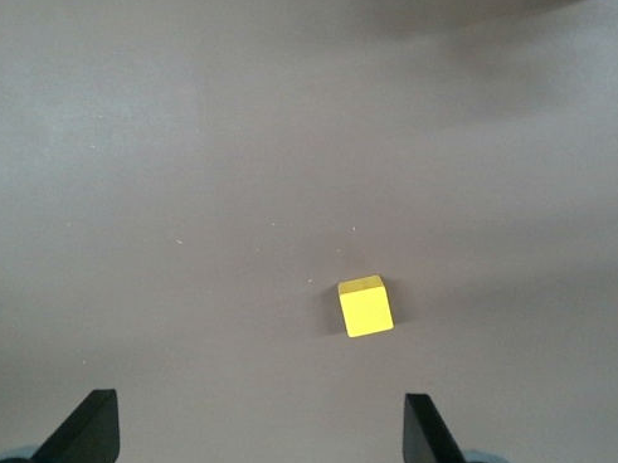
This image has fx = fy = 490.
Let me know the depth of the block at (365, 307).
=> 51.9 centimetres.
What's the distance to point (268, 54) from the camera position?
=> 52.3 centimetres.
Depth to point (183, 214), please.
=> 55.5 centimetres.
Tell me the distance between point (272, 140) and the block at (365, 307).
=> 20.9 centimetres.
